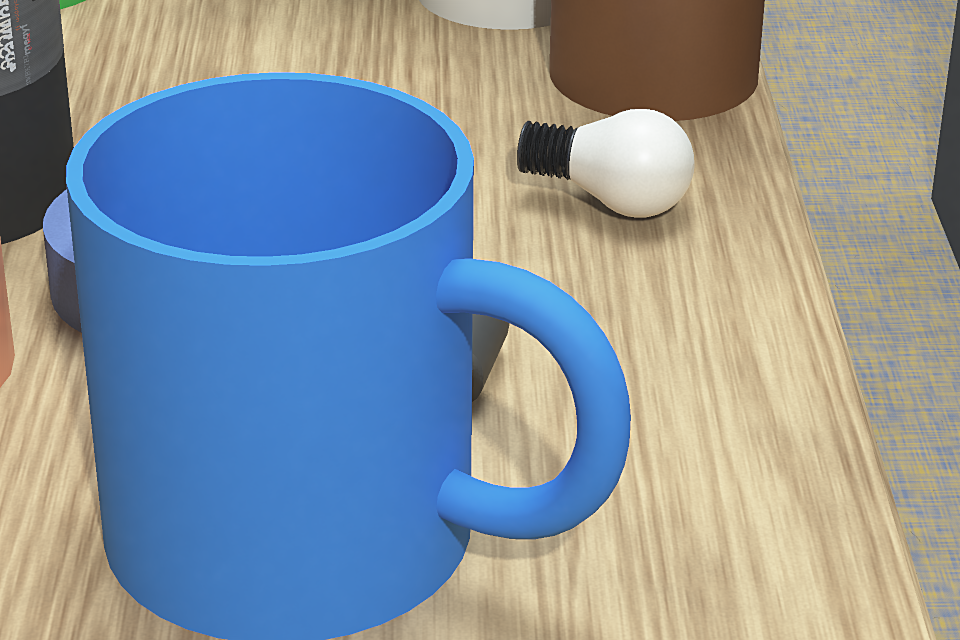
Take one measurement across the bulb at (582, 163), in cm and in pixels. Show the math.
True span: about 4.5 cm
Edges: (517, 163), (693, 163)
Apparent span = 693 - 517 = 176 px
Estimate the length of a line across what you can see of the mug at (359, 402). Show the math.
True span: about 10.9 cm
Edges: (325, 75), (382, 623)
Apparent span = sqrt((382 - 325)^2 + (623 - 75)^2) = 551 px
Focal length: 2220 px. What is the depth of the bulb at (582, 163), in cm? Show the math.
Distance from the camera = focal length * true span / apparent span = 2220 * 4.5 / 176 = 56.8 cm
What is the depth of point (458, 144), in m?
0.419
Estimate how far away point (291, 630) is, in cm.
42.4
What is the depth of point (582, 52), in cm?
61.1
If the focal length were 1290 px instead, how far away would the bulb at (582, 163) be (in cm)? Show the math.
Distance from the camera = focal length * true span / apparent span = 1290 * 4.5 / 176 = 33.0 cm
